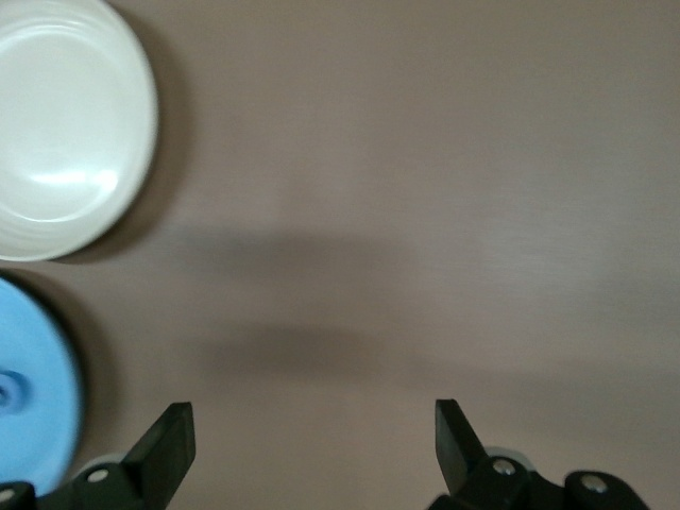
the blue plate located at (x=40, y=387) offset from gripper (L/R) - Left: 22 cm.
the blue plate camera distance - 31 cm.
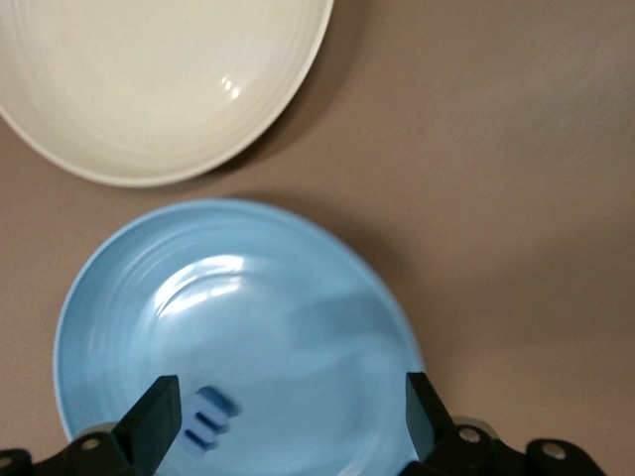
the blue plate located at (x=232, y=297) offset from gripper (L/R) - Left: 4 cm.
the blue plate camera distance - 21 cm.
